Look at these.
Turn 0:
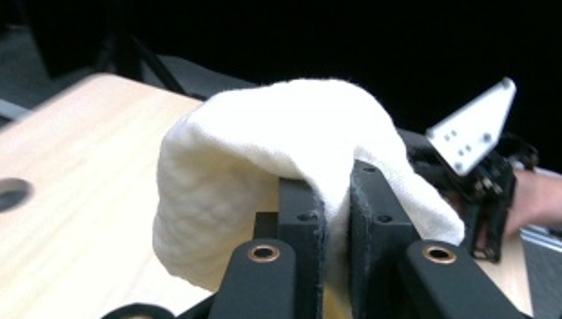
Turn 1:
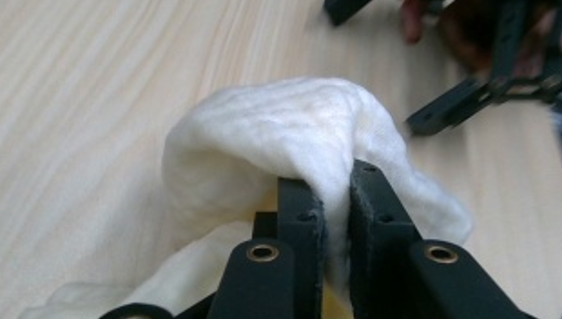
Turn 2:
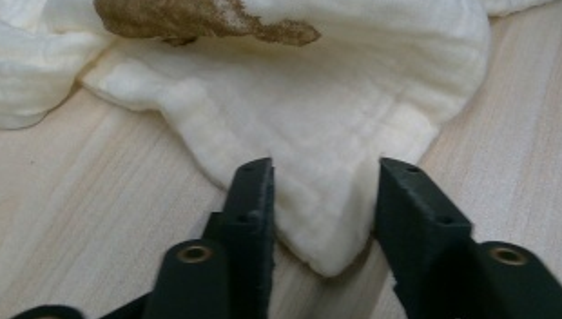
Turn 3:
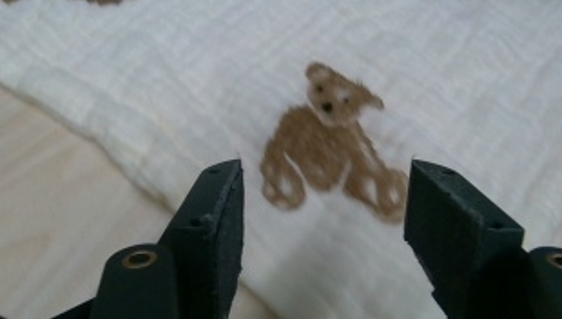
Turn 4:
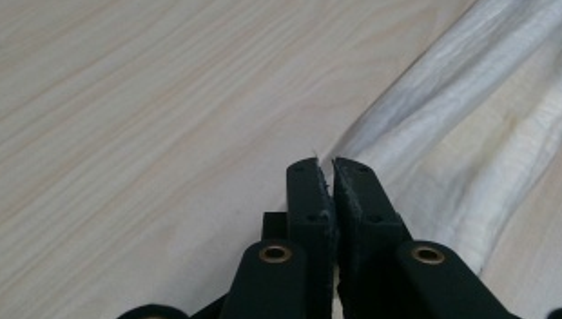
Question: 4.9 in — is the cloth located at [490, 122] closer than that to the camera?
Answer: no

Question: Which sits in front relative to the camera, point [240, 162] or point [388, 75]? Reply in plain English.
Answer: Point [240, 162] is nearer.

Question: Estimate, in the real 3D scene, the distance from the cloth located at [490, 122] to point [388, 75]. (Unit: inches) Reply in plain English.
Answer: Just about 2.3 in.

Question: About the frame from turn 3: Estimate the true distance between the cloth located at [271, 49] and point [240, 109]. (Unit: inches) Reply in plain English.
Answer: Around 1.6 in.

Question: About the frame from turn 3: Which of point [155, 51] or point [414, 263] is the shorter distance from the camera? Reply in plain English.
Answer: That would be point [414, 263].

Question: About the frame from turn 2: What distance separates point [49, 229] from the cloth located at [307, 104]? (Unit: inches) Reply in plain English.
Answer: The distance is about 3.2 in.

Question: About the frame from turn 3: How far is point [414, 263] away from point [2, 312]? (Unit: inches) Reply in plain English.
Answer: I get 5.6 in.

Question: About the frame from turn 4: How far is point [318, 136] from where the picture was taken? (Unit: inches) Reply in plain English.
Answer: I'd say 7.9 in.

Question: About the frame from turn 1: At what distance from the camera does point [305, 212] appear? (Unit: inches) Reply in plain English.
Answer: I'd estimate 3.2 in.

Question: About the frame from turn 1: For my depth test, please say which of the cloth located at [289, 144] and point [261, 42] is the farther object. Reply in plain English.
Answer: Point [261, 42], I'd say.

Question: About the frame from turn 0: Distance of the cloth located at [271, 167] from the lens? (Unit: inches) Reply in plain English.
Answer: Looks like 3.9 in.

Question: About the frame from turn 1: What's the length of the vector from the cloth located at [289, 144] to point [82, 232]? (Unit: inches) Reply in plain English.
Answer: That's roughly 4.1 in.

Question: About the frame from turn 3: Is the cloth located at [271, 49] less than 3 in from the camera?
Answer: no

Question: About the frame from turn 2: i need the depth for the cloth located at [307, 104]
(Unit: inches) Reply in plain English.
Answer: I'd say 4.4 in.

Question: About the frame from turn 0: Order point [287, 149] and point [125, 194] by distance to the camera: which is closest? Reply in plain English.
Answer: Closer: point [287, 149]

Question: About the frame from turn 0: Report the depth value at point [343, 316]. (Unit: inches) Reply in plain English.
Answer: Close to 3.8 in.

